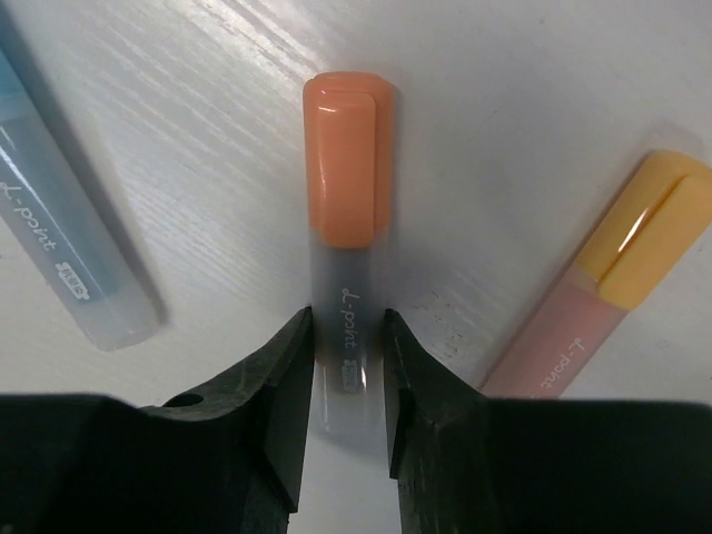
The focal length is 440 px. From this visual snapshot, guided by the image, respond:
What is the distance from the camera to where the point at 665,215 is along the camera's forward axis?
119mm

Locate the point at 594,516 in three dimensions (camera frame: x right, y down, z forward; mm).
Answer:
(16, 17, 29)

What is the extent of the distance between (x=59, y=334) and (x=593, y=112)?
0.184 metres

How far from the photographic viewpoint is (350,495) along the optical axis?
0.182m

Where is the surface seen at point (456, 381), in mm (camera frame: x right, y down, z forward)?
(18, 23, 86)

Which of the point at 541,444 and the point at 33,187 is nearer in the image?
the point at 541,444

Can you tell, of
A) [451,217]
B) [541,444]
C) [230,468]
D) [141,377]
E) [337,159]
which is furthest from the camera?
[141,377]

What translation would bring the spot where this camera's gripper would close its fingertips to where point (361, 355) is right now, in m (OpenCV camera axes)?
(0.004, 0.010, -0.008)

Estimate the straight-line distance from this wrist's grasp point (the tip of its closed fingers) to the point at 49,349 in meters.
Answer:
0.106

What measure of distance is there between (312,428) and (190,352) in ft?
0.177

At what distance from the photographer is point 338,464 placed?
174 millimetres

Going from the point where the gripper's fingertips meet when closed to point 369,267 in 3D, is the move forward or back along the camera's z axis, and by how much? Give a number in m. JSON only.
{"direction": "back", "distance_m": 0.022}

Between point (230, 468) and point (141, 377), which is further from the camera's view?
point (141, 377)

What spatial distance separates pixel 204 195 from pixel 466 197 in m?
0.078

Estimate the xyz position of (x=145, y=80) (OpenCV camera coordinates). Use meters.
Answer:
(-0.059, -0.049, 0.116)

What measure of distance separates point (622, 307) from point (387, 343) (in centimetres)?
7.3

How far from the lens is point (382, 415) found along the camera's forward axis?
16.2cm

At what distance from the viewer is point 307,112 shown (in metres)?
0.109

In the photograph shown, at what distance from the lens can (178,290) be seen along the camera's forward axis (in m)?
0.142

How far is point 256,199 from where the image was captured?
0.426 ft

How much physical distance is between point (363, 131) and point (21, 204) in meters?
0.094

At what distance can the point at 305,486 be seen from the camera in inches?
7.07

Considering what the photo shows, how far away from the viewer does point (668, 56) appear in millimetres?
115

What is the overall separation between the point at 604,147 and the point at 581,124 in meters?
0.010

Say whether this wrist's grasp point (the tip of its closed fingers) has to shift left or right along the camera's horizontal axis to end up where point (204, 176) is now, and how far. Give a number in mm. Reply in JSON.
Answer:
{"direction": "left", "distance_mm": 41}

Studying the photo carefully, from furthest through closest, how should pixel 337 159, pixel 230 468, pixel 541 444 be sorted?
1. pixel 337 159
2. pixel 230 468
3. pixel 541 444

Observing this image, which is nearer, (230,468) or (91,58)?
(230,468)
